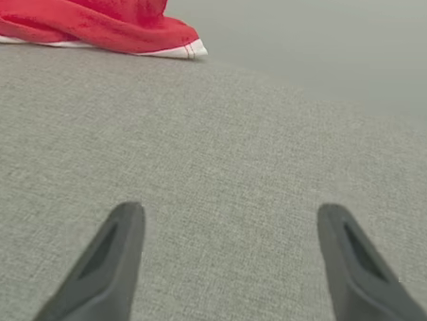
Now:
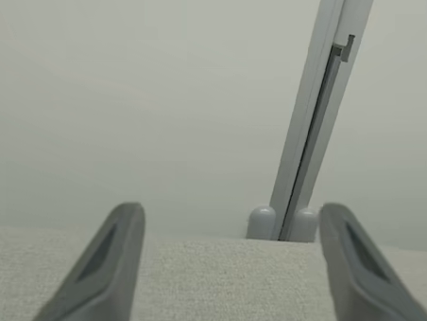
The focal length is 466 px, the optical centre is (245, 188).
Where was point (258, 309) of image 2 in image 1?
out of view
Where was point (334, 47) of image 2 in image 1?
out of view
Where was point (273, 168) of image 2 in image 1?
out of view
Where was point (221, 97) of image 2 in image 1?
out of view
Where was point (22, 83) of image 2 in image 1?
out of view
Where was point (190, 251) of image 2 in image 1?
out of view
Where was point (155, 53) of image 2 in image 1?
out of view
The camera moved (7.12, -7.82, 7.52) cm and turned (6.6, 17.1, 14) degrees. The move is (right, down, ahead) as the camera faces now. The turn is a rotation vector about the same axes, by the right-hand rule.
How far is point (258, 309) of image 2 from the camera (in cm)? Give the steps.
In image 1: out of view, so can't triangulate
Depth ≈ 31.2 cm
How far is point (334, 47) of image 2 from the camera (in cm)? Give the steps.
In image 1: out of view, so can't triangulate
Depth ≈ 60.7 cm
